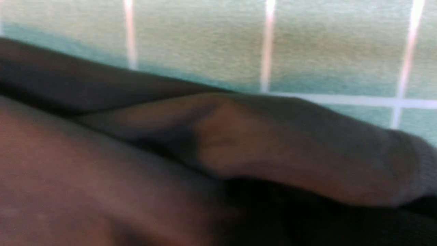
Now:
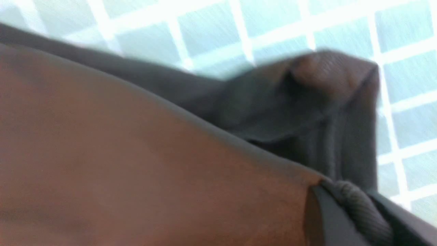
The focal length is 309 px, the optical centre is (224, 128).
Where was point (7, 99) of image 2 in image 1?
out of view
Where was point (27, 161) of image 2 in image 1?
out of view
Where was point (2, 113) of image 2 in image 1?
out of view
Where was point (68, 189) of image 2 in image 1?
out of view
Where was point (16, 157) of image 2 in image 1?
out of view
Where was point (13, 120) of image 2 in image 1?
out of view
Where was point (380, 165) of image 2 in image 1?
out of view
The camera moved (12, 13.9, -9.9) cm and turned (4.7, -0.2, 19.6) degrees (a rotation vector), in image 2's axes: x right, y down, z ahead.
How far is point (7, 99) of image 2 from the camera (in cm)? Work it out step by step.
Same point in image 1: out of view, so can't triangulate
Depth by eye: about 21.9 cm
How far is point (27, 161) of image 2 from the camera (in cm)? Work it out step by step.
Same point in image 1: out of view, so can't triangulate
Depth by eye: about 22.0 cm
